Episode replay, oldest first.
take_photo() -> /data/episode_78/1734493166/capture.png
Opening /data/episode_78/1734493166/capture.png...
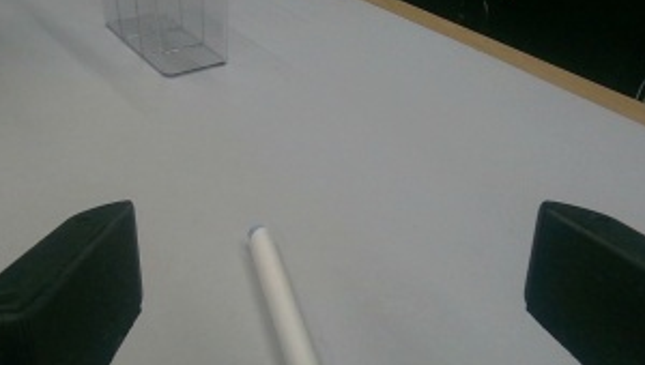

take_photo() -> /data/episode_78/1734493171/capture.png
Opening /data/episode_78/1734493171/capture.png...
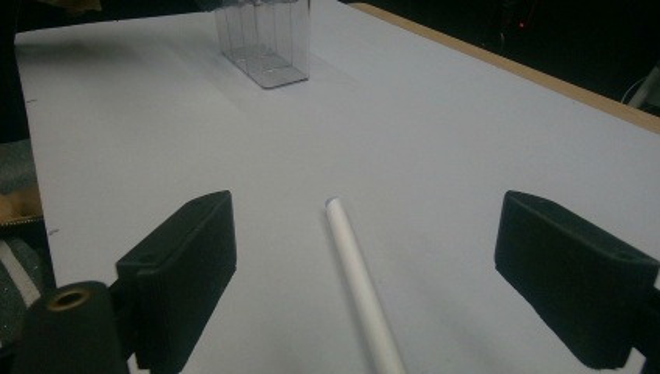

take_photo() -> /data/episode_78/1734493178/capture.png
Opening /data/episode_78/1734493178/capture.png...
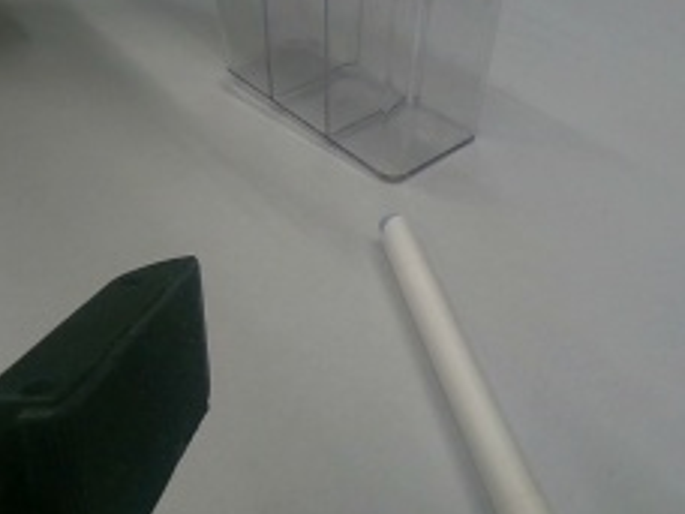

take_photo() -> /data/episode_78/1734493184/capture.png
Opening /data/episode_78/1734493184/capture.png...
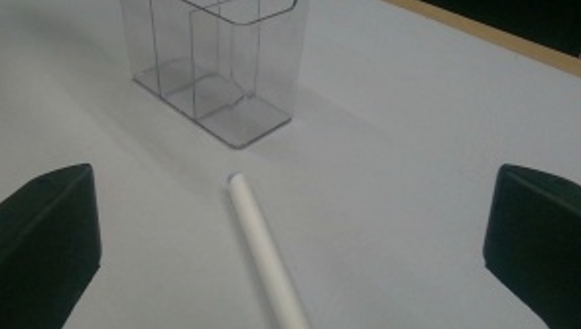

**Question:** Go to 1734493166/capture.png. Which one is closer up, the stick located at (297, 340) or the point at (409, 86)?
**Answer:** stick located at (297, 340)

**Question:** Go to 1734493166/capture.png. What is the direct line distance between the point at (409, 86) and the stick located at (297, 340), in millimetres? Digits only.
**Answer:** 276

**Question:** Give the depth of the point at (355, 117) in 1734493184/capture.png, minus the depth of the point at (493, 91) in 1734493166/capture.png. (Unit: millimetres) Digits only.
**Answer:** -95

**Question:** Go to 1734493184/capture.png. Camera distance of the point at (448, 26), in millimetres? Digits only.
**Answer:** 485

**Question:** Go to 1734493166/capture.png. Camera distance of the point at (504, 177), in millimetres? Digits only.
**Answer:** 326

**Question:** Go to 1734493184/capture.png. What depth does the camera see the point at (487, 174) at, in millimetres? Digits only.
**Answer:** 296

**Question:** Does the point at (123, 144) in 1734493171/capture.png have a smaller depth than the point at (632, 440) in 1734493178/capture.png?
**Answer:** No.

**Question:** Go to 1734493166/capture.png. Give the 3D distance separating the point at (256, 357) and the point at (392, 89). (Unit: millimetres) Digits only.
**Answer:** 274

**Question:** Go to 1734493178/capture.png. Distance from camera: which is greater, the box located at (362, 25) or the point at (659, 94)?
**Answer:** point at (659, 94)

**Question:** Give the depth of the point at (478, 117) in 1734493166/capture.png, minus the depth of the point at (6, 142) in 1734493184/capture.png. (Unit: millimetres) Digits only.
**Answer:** 130

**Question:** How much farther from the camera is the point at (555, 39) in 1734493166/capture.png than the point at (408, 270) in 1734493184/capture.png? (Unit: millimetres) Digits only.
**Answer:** 1688

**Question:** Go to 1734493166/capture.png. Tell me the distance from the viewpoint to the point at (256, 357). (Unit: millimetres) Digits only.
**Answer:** 193

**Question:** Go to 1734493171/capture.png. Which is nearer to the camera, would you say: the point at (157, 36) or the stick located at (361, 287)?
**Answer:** stick located at (361, 287)

